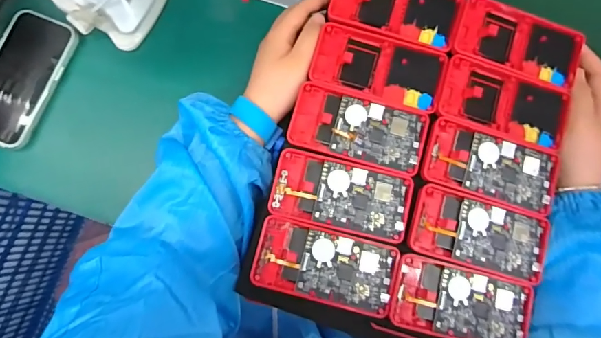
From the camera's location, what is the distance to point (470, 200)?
0.354m

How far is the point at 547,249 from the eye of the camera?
0.354 meters

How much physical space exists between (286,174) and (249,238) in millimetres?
74

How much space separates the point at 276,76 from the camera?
1.231 ft

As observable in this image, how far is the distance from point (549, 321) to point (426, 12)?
310 mm

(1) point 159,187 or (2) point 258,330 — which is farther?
(2) point 258,330

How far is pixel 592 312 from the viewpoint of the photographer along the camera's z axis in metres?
0.334

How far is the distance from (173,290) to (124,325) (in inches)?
1.64

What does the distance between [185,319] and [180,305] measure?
11 mm

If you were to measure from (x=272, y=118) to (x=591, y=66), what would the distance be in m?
0.319

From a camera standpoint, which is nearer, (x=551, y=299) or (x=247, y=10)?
(x=551, y=299)

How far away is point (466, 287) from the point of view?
1.134 feet

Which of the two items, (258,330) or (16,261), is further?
(16,261)

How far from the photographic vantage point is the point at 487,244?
353 mm

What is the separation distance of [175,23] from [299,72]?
0.647ft

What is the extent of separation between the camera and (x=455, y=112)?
1.208 feet

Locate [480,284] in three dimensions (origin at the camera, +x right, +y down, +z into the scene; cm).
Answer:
(15.8, 10.1, 34.7)

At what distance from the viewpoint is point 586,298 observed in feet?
1.110

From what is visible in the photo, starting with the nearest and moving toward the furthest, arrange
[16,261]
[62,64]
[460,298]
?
[460,298], [62,64], [16,261]

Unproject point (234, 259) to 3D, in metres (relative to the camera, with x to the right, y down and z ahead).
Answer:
(-0.062, 0.086, 0.375)

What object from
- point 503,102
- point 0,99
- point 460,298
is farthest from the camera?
point 0,99

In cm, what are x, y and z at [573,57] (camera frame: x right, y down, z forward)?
(26.5, -10.8, 38.3)

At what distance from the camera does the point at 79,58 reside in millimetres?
453
